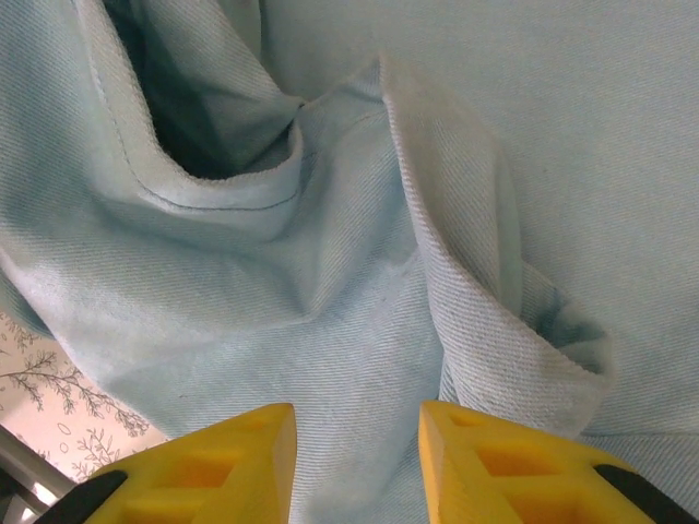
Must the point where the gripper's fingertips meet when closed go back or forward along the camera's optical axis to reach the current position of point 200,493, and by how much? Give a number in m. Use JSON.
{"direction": "back", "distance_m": 0.035}

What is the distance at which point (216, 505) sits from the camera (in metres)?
0.056

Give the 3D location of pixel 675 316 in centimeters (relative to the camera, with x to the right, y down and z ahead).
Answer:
(13.3, 2.2, 17.3)

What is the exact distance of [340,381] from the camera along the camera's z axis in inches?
6.99

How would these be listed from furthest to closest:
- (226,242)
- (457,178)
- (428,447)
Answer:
1. (226,242)
2. (457,178)
3. (428,447)

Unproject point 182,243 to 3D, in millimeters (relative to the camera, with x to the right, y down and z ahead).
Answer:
(-63, -7, 159)

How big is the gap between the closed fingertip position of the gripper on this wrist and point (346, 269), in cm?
8.6

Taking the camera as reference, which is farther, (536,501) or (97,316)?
(97,316)

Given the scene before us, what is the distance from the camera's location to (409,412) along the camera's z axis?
0.170 metres

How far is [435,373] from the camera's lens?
6.57 inches

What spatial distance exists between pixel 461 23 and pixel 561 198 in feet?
0.317

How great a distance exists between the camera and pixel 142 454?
0.226 feet

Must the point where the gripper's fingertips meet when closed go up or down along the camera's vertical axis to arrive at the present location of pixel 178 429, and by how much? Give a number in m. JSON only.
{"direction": "down", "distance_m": 0.048}

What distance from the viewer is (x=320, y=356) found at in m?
0.182

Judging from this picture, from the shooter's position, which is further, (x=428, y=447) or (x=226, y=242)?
(x=226, y=242)

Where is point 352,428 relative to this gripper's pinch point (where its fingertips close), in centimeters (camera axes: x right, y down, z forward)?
(-0.1, 3.2, 8.0)

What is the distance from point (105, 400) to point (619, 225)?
0.945 ft

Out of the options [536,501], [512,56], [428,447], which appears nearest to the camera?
[536,501]

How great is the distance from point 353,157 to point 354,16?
0.315 ft

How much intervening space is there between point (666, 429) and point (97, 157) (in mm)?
238

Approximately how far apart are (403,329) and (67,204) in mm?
128

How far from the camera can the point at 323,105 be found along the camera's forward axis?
0.183 m

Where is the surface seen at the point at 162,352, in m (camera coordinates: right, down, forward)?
(-0.080, 0.038, 0.178)

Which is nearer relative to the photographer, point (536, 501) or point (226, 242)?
point (536, 501)

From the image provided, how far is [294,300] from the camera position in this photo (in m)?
0.173

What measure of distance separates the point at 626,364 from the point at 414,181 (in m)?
0.125

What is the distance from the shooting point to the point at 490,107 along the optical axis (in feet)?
0.648
